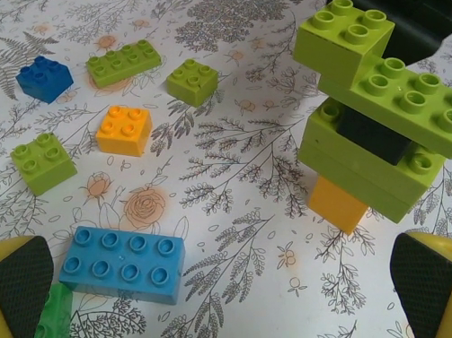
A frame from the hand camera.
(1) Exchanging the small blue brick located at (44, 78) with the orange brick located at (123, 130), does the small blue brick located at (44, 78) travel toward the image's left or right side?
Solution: right
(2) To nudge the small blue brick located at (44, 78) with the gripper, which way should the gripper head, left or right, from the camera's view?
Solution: left
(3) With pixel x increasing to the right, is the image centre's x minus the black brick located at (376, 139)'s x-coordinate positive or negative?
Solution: negative
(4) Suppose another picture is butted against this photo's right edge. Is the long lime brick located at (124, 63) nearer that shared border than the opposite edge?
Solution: no
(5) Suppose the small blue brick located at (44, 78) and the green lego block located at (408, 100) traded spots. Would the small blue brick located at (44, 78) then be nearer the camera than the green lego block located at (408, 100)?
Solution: yes
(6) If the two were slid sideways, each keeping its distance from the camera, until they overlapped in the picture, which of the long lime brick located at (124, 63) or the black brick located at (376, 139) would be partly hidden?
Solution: the long lime brick
